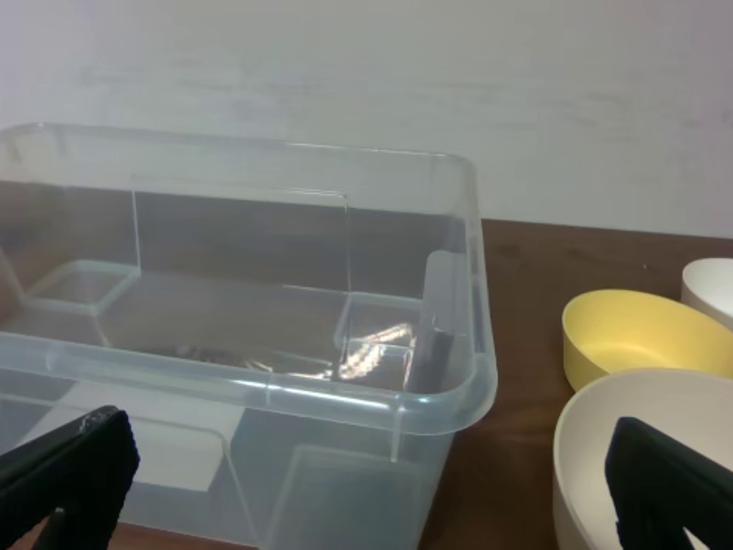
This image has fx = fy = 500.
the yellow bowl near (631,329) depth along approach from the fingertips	26.7 cm
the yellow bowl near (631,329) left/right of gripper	right
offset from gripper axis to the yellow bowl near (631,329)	21.0 cm to the right, 13.2 cm down
